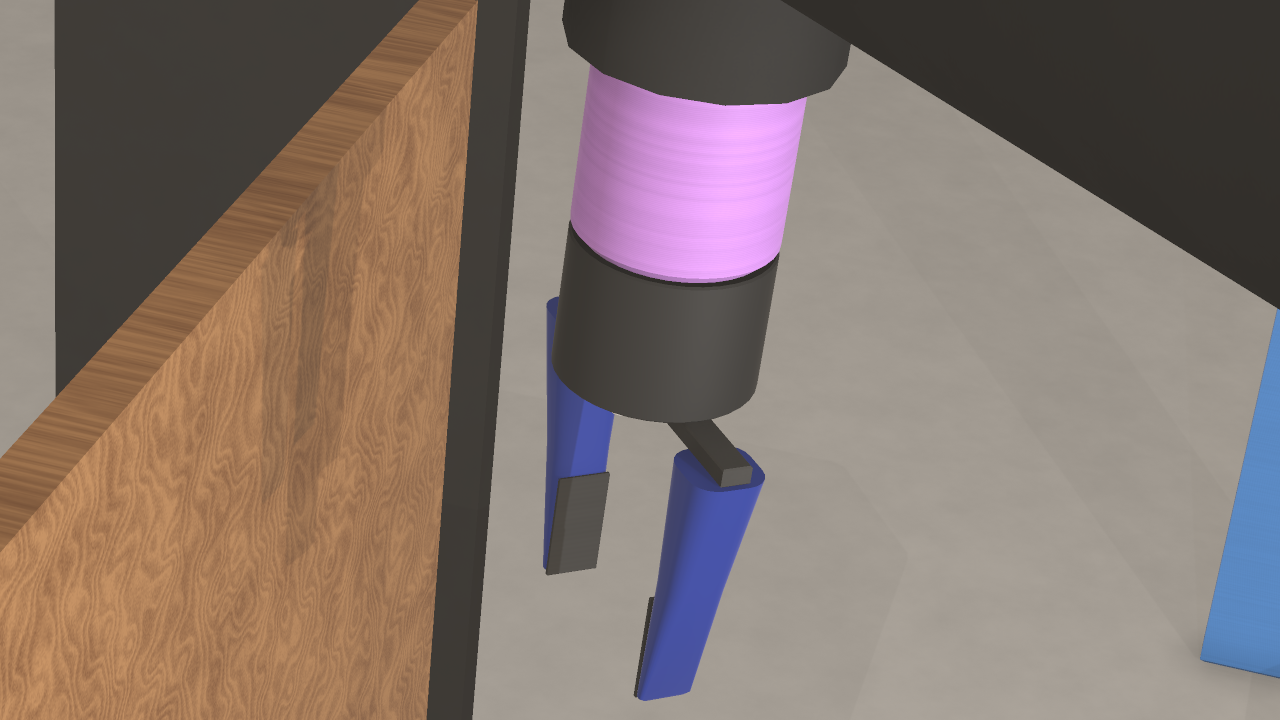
Of the spot at x=230, y=33 and the spot at x=565, y=670, the more remote from the camera is the spot at x=565, y=670.
The distance from the camera to the spot at x=1247, y=246 is 0.4 meters.
The spot at x=791, y=205 sits 3.4 meters from the camera.
Of the spot at x=751, y=209 and the spot at x=787, y=287, the lower depth value goes to the spot at x=751, y=209.
From where the picture was taken, the spot at x=888, y=527 is about 2.8 meters away.
